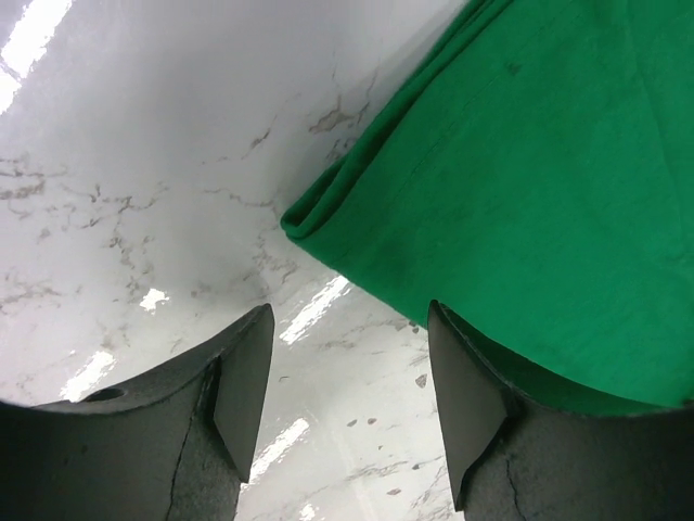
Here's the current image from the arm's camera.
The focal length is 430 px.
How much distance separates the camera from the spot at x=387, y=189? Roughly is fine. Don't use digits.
Fifteen centimetres
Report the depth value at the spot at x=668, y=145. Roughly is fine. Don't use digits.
Nineteen centimetres
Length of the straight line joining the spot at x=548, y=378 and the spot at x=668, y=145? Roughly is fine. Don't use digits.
Sixteen centimetres
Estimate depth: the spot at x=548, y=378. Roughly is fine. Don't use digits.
Eight centimetres
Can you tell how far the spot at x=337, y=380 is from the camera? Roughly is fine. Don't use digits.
Nineteen centimetres
